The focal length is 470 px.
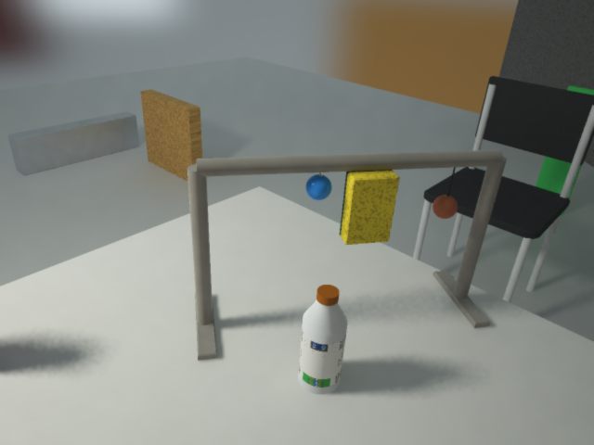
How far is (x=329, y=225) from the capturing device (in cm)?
112.3

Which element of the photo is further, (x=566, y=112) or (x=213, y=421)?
(x=566, y=112)

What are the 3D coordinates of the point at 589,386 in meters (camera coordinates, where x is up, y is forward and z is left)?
(-0.252, 0.728, -0.450)

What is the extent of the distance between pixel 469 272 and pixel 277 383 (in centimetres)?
40.1

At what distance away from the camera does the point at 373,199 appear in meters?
0.710

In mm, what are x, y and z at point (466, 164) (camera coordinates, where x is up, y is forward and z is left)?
(90, 738, -264)

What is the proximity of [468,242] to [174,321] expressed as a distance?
529 millimetres

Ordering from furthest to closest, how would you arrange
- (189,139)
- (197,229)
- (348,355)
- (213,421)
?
(189,139) > (348,355) > (197,229) > (213,421)

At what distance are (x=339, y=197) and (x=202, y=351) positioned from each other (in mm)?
2124

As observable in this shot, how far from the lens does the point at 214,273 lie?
3.055 ft

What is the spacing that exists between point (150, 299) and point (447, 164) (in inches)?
22.03

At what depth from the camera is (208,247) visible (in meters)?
0.719

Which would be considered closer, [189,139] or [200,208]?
[200,208]

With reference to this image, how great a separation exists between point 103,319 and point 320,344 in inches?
15.52

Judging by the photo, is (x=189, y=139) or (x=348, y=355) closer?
(x=348, y=355)

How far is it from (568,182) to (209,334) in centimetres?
161.9

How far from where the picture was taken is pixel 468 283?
2.839 ft

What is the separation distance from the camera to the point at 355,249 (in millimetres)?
1036

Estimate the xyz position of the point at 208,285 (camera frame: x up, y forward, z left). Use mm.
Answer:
(-99, 749, 140)

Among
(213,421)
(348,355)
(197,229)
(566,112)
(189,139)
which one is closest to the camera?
(213,421)

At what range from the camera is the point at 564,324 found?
1.897 metres

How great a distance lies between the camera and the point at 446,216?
77.4 centimetres

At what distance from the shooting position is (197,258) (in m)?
0.720
